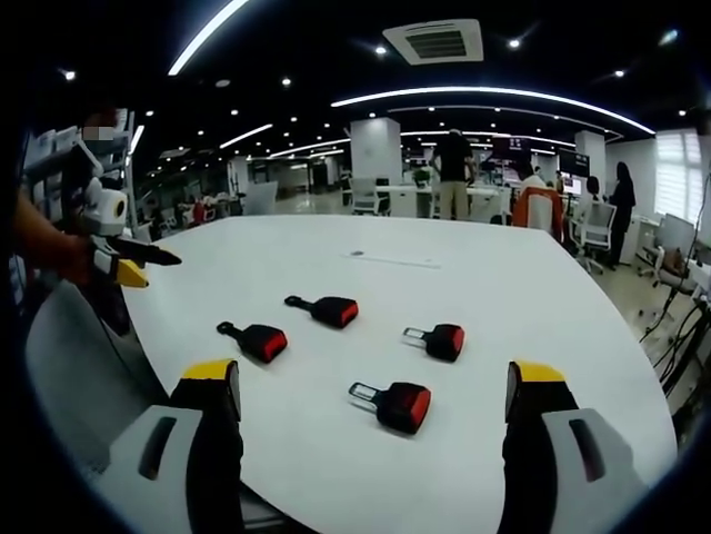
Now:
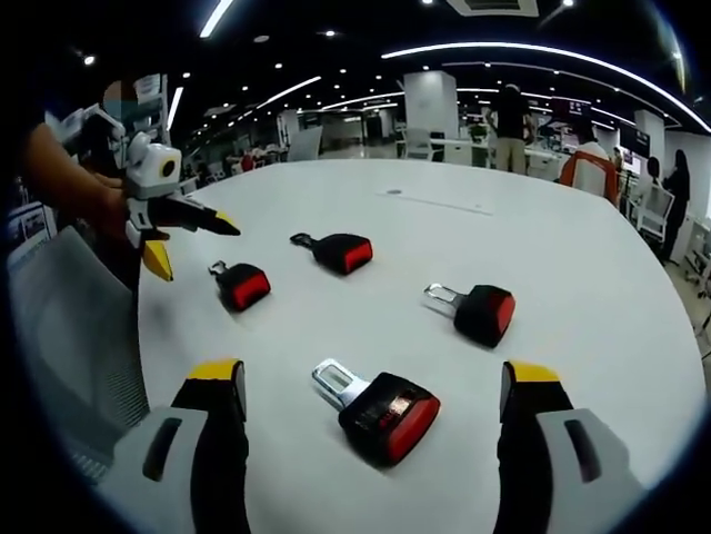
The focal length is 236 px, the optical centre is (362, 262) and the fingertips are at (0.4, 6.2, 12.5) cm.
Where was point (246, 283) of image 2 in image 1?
[270, 341]
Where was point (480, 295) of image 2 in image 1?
[440, 331]
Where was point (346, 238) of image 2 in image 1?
[336, 300]
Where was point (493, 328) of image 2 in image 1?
[452, 350]
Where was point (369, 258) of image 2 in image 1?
[356, 314]
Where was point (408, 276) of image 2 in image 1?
[387, 324]
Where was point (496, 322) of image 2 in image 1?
[453, 345]
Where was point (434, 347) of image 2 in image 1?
[417, 367]
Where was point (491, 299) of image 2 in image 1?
[448, 332]
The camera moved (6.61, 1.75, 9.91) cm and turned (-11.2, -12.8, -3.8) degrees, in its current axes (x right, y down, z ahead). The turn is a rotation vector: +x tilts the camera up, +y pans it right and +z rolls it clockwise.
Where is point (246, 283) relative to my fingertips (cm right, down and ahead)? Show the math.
In image 1: (270, 341)
Lens distortion: small
Corrected for the turn = (270, 341) rotated by (11.2, 12.8, 3.8) degrees = (326, 285)
Parallax in x = 326 - 246 = 80 px
Pixels from centre = 326 - 362 = -36 px
Depth = (focal length · move right - pixels from centre · move ahead) / parallax = (236 · 6.61 - (-36) · 9.91) / 80 = (1559.96 - (-356.76)) / 80 = 1916.72 / 80 = 24.0 cm
Right of the camera ≈ -13.0 cm
Down from the camera ≈ 2.4 cm
Offset = (right, down, depth) - fingertips = (-13.0, 2.4, 24.0) - (0.4, 6.2, 12.5) = (-13.4, -3.8, 11.5) cm
Between the fingers? no
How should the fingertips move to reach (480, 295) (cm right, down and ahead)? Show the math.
In image 1: (440, 331)
Lens distortion: too large to triangulate
Depth by eye ≈ 18.8 cm
Right of the camera ≈ 10.4 cm
Down from the camera ≈ 2.9 cm
Offset = (right, down, depth) - fingertips = (10.4, 2.9, 18.8) - (0.4, 6.2, 12.5) = (10.0, -3.3, 6.3) cm
Between the fingers? no
